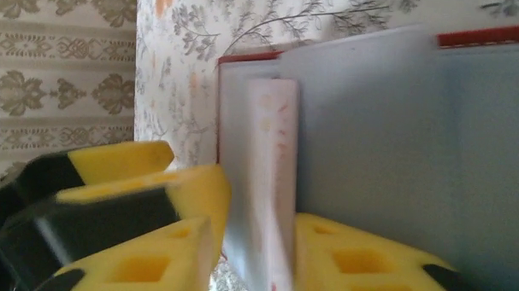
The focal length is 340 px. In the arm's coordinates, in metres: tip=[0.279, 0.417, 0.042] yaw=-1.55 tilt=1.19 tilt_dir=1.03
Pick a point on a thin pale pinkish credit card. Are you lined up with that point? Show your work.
Thin pale pinkish credit card: at (271, 171)
Spot straight below the gripper: (271, 226)
Error right in the image ~ 0.001 m
Error up in the image ~ 0.016 m
Image right, in the arm's axes = (cos(yaw), sin(yaw)) = (cos(-1.55), sin(-1.55)) = (0.021, -1.000)
Image up, in the arm's axes = (-sin(yaw), cos(yaw)) = (1.000, 0.021)
Move = error right * image right + error up * image up = 0.001 * (0.021, -1.000) + 0.016 * (1.000, 0.021) = (0.016, -0.001) m
New position = tip + move = (0.279, 0.417) + (0.016, -0.001) = (0.295, 0.416) m
Length of the move = sqrt(0.016**2 + (-0.001)**2) = 0.016 m
Lined up (within 0.02 m)? 0.016 < 0.02, so yes
